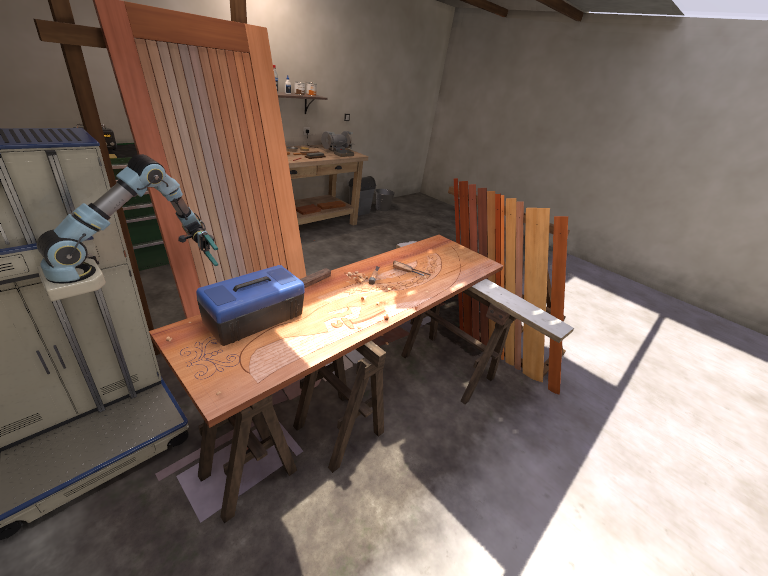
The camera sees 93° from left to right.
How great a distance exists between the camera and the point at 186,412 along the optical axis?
6.869 ft

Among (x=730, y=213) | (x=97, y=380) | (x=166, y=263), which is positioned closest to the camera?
(x=97, y=380)

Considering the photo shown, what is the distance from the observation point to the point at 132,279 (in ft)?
5.488

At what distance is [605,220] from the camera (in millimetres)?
4471

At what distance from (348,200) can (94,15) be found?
123.60 inches

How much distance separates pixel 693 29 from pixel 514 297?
3579mm

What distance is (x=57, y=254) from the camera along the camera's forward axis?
1.240m

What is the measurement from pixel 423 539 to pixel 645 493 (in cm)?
134.7

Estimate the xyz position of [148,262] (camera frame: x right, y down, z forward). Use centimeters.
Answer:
(-210.2, -22.8, 323.2)

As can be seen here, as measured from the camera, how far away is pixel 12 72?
247.5 cm

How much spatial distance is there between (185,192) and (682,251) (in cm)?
485.5

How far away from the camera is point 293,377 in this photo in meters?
1.392

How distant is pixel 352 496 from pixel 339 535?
0.608 feet

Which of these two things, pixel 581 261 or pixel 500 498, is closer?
pixel 500 498

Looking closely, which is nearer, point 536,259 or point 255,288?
point 255,288

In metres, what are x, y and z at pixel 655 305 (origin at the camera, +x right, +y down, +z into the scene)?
(2.988, 0.193, 3.984)

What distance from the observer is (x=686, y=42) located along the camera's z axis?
3529 mm

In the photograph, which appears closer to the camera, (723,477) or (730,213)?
(723,477)

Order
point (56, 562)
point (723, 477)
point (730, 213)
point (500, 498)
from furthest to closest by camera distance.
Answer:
point (730, 213) > point (723, 477) > point (500, 498) > point (56, 562)

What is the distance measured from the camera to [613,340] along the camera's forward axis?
3302 millimetres

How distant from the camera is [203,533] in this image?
1601 mm

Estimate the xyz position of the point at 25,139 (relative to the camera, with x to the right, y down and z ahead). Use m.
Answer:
(-1.257, -0.521, 1.270)

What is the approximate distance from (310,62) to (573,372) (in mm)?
3992
